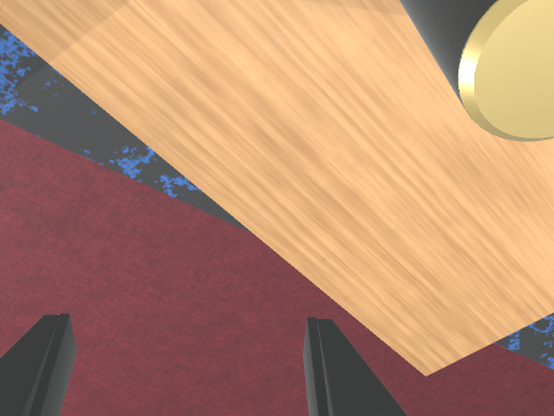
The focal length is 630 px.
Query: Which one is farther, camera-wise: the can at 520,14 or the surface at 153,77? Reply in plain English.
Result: From the camera's viewpoint, the farther of the can at 520,14 and the surface at 153,77 is the surface at 153,77.
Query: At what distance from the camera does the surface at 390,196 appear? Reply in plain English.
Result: The z-distance from the camera to the surface at 390,196 is 409 millimeters.
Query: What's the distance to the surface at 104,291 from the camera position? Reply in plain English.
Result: Along the camera's viewing axis, the surface at 104,291 is 1568 millimeters out.
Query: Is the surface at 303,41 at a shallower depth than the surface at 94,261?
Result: yes
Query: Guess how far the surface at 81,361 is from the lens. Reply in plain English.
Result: In camera coordinates, the surface at 81,361 has a depth of 1732 millimeters.
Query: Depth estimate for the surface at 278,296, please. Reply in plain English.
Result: The surface at 278,296 is at a depth of 1619 millimeters.
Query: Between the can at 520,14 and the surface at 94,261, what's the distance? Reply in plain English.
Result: Between the can at 520,14 and the surface at 94,261, the distance is 1408 millimeters.
